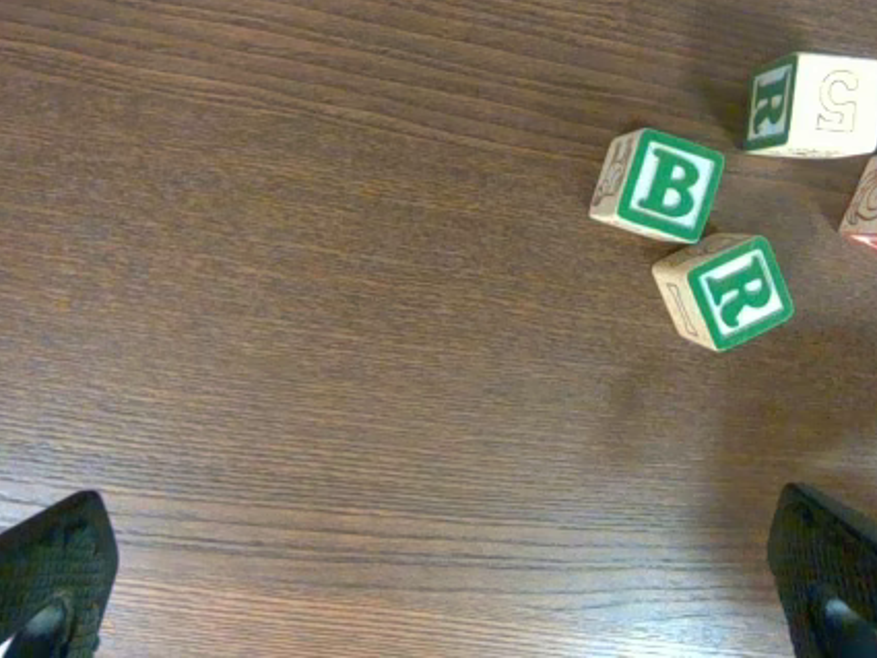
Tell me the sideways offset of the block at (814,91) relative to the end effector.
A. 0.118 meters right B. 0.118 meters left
A
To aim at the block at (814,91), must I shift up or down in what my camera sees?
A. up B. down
A
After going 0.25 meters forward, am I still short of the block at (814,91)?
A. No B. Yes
A
